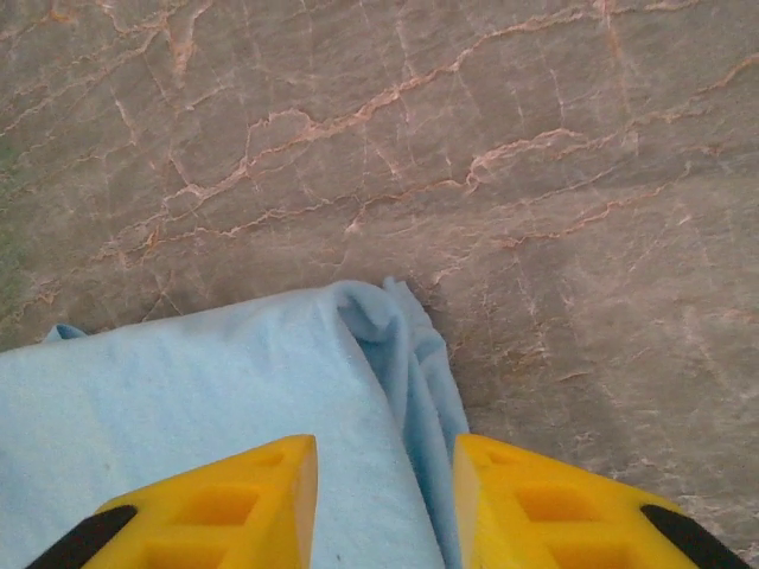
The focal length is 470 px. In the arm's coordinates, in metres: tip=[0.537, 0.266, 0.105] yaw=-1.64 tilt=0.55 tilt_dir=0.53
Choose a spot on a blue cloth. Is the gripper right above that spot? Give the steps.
Blue cloth: at (114, 411)
Going straight down, the gripper lands at: (453, 378)
Offset right in the image ≈ -0.126 m
Offset up in the image ≈ -0.017 m
Image right, in the arm's axes = (cos(yaw), sin(yaw)) = (cos(-1.64), sin(-1.64)) = (-0.069, -0.998)
Image up, in the arm's axes = (-sin(yaw), cos(yaw)) = (0.998, -0.069)
Move = offset right × image right + offset up × image up = -0.126 × (-0.069, -0.998) + (-0.017) × (0.998, -0.069) = (-0.008, 0.127) m
New position = tip + move = (0.537, 0.266) + (-0.008, 0.127) = (0.529, 0.393) m
Distance to move = √((-0.008)² + 0.127²) = 0.127 m
Lined up (within 0.02 m)? 0.127 ≥ 0.02, so no
